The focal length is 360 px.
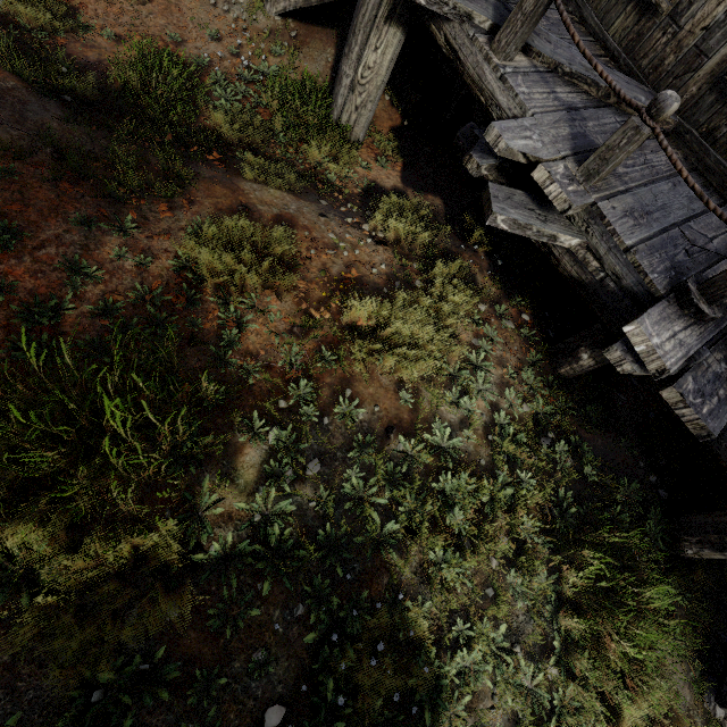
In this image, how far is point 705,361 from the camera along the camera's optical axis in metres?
3.33

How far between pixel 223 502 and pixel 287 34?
7266mm

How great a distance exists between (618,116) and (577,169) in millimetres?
1369

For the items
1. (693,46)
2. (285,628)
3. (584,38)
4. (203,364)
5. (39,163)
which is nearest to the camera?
(285,628)

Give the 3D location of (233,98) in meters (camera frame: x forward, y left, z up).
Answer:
(5.30, 1.90, 3.87)

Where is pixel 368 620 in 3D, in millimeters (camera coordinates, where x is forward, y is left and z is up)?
(2494, -35, -1765)

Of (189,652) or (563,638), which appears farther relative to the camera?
(563,638)

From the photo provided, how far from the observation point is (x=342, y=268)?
3947 mm

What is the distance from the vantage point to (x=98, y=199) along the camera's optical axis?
10.7 feet

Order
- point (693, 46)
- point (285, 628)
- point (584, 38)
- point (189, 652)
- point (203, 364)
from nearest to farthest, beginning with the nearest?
point (189, 652)
point (285, 628)
point (203, 364)
point (693, 46)
point (584, 38)

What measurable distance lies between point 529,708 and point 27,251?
518 cm

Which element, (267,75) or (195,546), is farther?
(267,75)

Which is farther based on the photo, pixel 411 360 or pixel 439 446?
pixel 411 360

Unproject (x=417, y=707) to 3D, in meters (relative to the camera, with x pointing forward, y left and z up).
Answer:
(2.51, -0.37, -2.37)

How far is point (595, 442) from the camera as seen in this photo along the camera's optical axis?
163 inches

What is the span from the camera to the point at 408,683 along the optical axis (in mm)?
2453

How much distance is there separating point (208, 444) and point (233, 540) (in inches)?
26.9

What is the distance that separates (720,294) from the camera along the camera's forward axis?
3.05m

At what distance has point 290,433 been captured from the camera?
2900 mm

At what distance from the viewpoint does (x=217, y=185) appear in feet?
12.9

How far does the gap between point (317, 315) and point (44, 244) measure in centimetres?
218

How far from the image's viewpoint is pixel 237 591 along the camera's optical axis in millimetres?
2354

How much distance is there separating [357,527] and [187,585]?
1.18 m
